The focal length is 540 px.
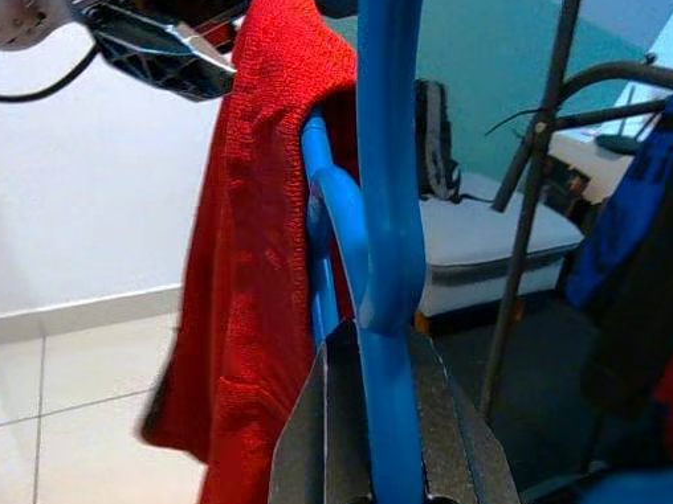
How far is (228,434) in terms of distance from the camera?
0.153m

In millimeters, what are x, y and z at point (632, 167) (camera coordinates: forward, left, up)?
(617, -340, 98)

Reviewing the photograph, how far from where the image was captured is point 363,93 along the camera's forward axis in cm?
6.2

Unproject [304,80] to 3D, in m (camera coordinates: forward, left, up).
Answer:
(0.130, 0.008, 0.042)

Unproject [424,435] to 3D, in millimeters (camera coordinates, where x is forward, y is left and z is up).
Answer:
(71, -12, -25)

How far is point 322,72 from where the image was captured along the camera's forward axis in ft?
0.430

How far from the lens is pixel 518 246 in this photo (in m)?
0.697

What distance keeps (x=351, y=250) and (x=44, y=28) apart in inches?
10.78

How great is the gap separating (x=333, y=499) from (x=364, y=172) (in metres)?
0.039

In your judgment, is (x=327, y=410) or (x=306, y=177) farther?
(x=306, y=177)

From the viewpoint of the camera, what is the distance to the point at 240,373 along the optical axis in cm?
14.4

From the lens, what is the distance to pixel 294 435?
0.235ft

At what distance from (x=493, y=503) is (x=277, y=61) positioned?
0.112 metres

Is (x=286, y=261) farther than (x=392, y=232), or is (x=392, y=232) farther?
(x=286, y=261)

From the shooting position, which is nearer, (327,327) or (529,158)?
(327,327)

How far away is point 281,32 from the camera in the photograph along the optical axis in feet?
0.462

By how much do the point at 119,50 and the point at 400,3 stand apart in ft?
0.549

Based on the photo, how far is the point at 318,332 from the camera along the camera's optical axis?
0.120m

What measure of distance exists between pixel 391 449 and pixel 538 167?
617mm

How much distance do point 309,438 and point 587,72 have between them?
57.8 centimetres

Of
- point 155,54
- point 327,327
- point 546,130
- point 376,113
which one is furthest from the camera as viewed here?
point 546,130

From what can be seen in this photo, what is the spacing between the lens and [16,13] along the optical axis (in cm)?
25.9

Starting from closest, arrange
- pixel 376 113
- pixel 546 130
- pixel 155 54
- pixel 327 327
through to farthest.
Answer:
pixel 376 113 → pixel 327 327 → pixel 155 54 → pixel 546 130
